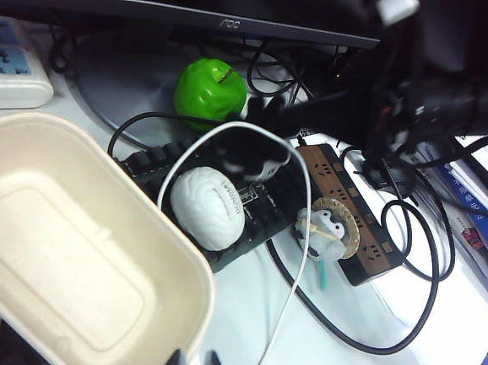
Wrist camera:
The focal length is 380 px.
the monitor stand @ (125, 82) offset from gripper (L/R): 118 mm to the left
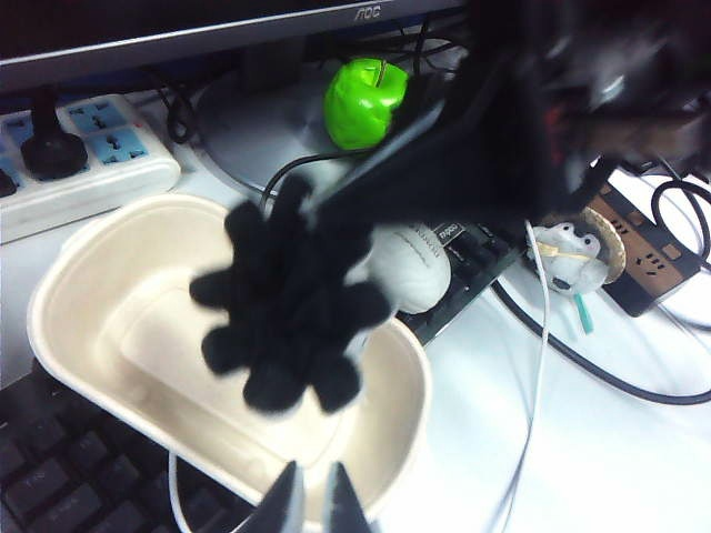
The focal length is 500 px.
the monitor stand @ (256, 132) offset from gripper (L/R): 92 mm to the left
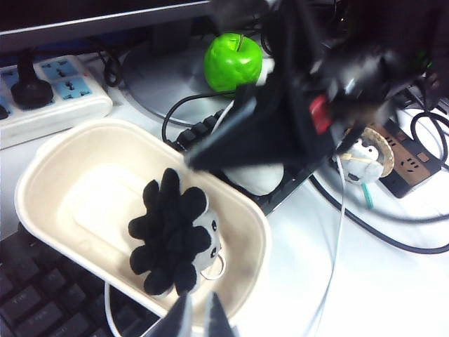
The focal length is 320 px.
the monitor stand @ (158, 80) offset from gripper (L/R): 96 mm to the left
